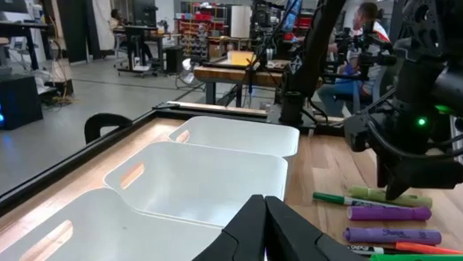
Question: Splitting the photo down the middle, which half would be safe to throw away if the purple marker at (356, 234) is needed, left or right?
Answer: Left

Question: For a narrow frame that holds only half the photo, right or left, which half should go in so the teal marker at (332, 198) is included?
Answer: Right

